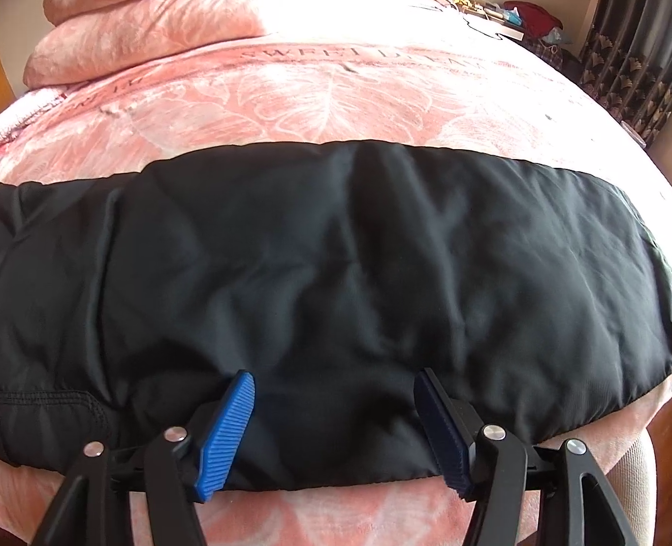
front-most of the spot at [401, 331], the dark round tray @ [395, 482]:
dark round tray not visible
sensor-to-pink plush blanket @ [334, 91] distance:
286 mm
